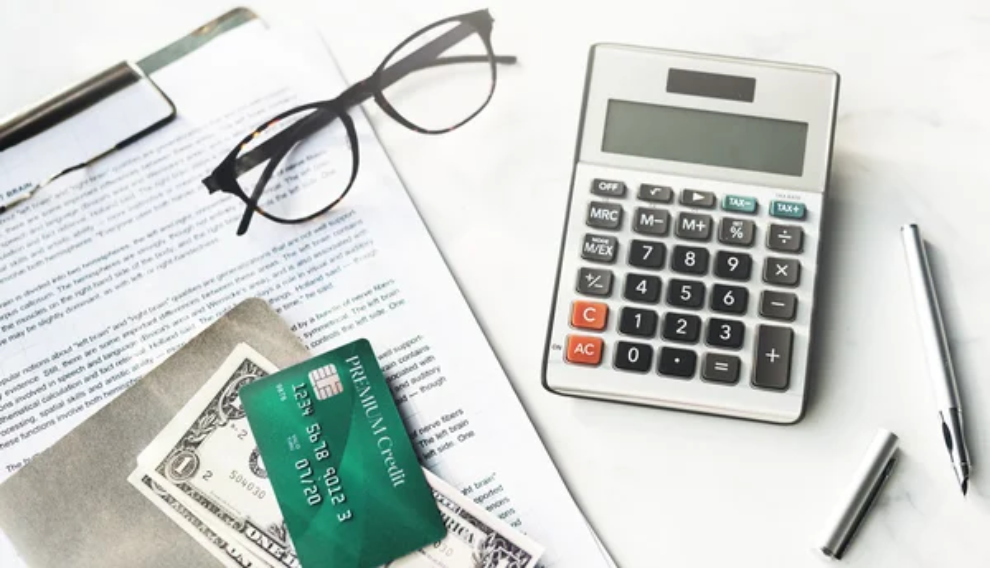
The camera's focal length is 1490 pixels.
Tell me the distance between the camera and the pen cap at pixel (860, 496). About 57.3 cm.
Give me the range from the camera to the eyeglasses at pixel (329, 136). About 64.4 cm.
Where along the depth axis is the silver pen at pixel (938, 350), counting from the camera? About 58.6 cm.
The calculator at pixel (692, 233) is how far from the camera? About 60.0 cm.
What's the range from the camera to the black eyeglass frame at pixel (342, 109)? About 64.4 cm.
